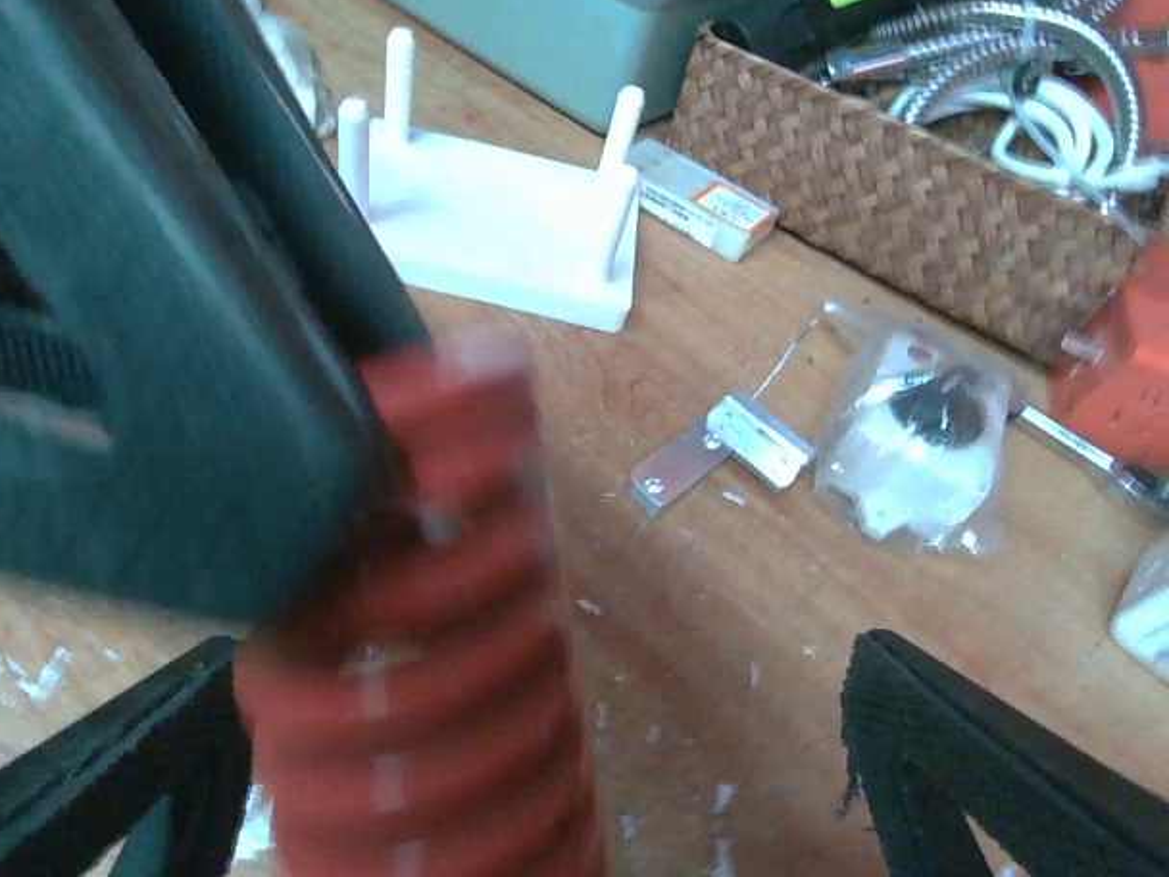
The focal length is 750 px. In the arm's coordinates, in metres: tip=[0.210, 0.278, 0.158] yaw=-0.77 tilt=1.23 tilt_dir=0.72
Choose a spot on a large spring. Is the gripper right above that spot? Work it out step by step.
Large spring: at (414, 714)
Spot straight below the gripper: below the picture
Gap right in the picture ≈ -0.018 m
Gap up in the picture ≈ -0.022 m, after correcting for the viewing angle (in raw pixels, the point is above the landing spot)
Picture right, in the arm's axes = (cos(yaw), sin(yaw)) = (cos(-0.77), sin(-0.77)) = (0.718, -0.696)
Picture up, in the arm's axes = (-sin(yaw), cos(yaw)) = (0.696, 0.718)
Move = gap right × picture right + gap up × picture up = -0.018 × (0.718, -0.696) + (-0.022) × (0.696, 0.718) = (-0.028, -0.003) m
Target = tip + move = (0.210, 0.278) + (-0.028, -0.003) = (0.182, 0.275) m
Length of the move = √((-0.028)² + (-0.003)²) = 0.028 m
Lined up (within 0.02 m)? 0.028 ≥ 0.02, so no
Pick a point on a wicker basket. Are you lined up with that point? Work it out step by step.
Wicker basket: at (1004, 256)
Spot straight below the gripper: below the picture
Gap right in the picture ≈ 0.254 m
Gap up in the picture ≈ 0.284 m
Picture right, in the arm's axes = (cos(yaw), sin(yaw)) = (cos(-0.77), sin(-0.77)) = (0.718, -0.696)
Picture up, in the arm's axes = (-sin(yaw), cos(yaw)) = (0.696, 0.718)
Move = gap right × picture right + gap up × picture up = 0.254 × (0.718, -0.696) + 0.284 × (0.696, 0.718) = (0.380, 0.027) m
Target = tip + move = (0.210, 0.278) + (0.380, 0.027) = (0.590, 0.305) m
Length of the move = √(0.380² + 0.027²) = 0.381 m
Lined up (within 0.02 m)? 0.381 ≥ 0.02, so no
